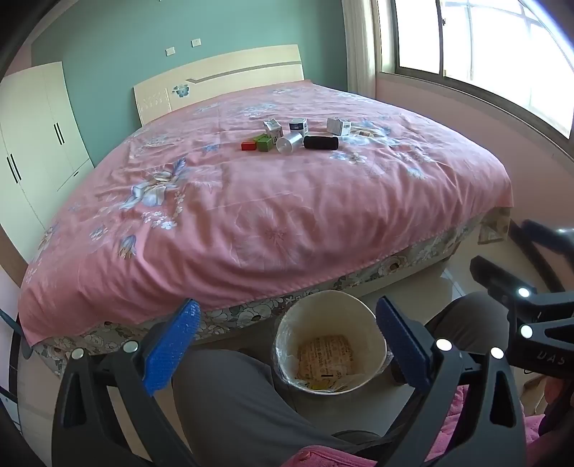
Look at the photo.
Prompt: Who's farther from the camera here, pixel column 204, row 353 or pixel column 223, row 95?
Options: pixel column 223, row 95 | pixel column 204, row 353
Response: pixel column 223, row 95

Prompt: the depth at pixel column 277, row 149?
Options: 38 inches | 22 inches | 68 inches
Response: 22 inches

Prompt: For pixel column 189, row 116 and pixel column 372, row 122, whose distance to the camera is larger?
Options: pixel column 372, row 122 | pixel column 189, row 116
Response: pixel column 189, row 116

